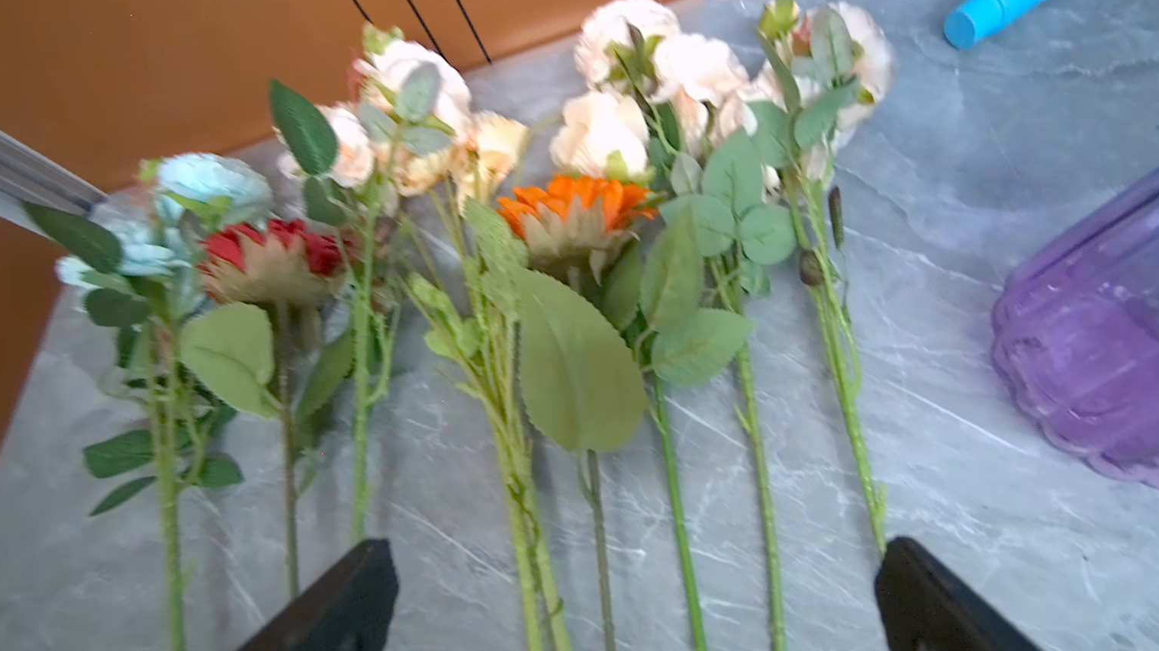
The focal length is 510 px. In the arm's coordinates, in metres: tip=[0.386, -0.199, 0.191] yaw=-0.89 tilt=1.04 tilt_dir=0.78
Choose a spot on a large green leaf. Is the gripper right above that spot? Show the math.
Large green leaf: pixel (301, 123)
Where the gripper would land: (703, 597)
Offset right in the picture ≈ -0.211 m
Offset up in the picture ≈ 0.224 m
Picture right, in the arm's axes = (cos(yaw), sin(yaw)) = (cos(-0.89), sin(-0.89)) = (0.629, -0.777)
Picture up, in the arm's axes = (-sin(yaw), cos(yaw)) = (0.777, 0.629)
Move = offset right × picture right + offset up × picture up = -0.211 × (0.629, -0.777) + 0.224 × (0.777, 0.629) = (0.041, 0.305) m
Target = tip + move = (0.386, -0.199) + (0.041, 0.305) = (0.427, 0.106) m
Distance to move = √(0.041² + 0.305²) = 0.308 m
Lined up (within 0.02 m)? 0.308 ≥ 0.02, so no
